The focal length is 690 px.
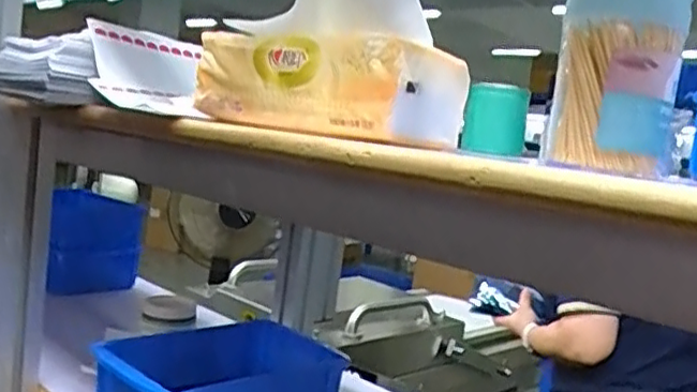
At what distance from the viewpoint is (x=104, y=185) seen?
2.025 m

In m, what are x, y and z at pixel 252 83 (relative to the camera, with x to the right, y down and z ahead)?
(-0.052, -0.061, 0.371)

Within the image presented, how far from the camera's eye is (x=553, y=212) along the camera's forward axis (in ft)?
0.875

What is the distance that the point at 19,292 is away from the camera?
2.367 feet

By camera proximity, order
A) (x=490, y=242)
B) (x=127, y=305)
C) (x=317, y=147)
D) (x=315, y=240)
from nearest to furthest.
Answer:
(x=490, y=242)
(x=317, y=147)
(x=315, y=240)
(x=127, y=305)

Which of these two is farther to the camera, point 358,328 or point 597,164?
point 358,328

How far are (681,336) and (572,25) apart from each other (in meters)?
1.074

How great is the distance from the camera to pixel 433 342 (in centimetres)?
154.9

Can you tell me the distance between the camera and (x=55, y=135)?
1.853ft

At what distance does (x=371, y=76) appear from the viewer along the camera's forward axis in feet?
1.114

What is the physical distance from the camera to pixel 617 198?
0.764 ft

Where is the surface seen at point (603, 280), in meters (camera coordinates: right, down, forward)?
(0.107, 0.035, 0.288)

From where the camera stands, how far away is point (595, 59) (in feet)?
0.894

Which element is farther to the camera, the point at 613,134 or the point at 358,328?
the point at 358,328

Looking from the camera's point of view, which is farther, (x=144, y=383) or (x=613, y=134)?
(x=144, y=383)

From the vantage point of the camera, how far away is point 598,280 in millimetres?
289

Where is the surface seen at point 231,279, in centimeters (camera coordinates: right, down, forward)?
(-27.7, 19.6, 162.4)

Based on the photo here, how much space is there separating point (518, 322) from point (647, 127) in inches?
45.99

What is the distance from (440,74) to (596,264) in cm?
13.9

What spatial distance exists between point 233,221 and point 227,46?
1683 millimetres

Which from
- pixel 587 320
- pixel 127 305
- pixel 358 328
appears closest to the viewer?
pixel 127 305

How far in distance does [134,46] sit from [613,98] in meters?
0.369
